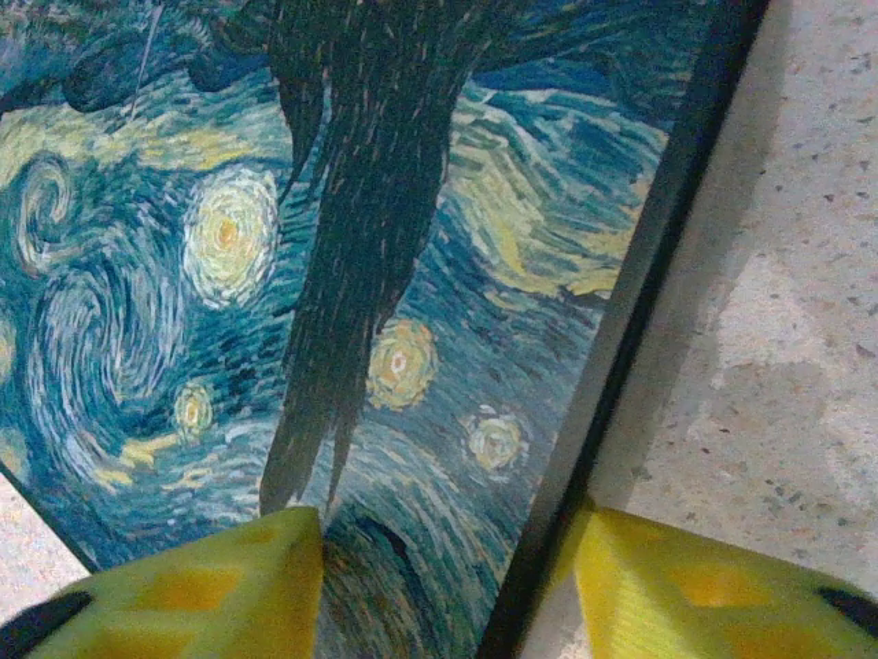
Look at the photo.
the painted box seen at (276, 275) left or right of hand	Left.
Wrist camera up/down from the gripper axis toward the painted box seen at (276, 275)	Up.
gripper advance needed to reach the painted box seen at (276, 275)	3.0 centimetres.
